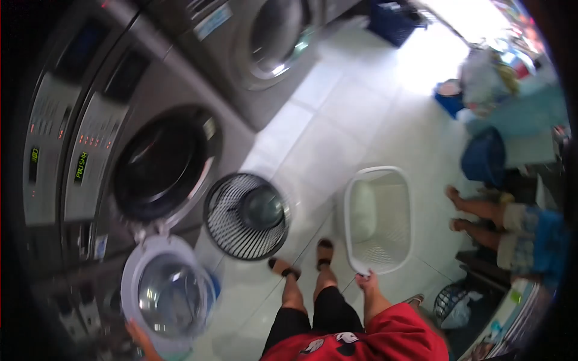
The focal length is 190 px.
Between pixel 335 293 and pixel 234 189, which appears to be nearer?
pixel 335 293

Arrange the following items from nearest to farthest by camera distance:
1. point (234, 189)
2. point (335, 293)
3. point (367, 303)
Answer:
point (367, 303)
point (335, 293)
point (234, 189)

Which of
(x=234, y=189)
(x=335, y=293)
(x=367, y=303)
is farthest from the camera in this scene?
(x=234, y=189)

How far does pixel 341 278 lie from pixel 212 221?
83.8cm

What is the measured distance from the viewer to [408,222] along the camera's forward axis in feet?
2.26

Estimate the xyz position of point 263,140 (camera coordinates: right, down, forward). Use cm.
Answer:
(-17.7, -25.5, 111.4)

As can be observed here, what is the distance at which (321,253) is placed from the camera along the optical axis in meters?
1.05

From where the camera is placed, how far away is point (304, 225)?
3.686 feet

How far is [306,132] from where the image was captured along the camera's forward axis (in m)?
1.11

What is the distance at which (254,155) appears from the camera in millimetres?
1112

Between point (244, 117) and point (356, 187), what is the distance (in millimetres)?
712

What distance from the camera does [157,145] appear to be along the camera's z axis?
80.6 centimetres

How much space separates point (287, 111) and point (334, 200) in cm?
62.5

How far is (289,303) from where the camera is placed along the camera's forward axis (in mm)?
663

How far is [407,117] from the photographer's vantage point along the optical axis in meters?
1.01

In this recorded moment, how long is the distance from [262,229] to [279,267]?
25.9 cm

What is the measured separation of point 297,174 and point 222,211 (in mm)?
489

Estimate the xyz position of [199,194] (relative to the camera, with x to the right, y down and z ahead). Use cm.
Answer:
(-44.9, 6.4, 81.3)

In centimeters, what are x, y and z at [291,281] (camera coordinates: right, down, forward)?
(-0.8, 55.5, 92.8)

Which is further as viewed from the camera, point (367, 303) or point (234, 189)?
point (234, 189)

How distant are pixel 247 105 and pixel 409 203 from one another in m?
0.83

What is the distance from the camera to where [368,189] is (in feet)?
3.35
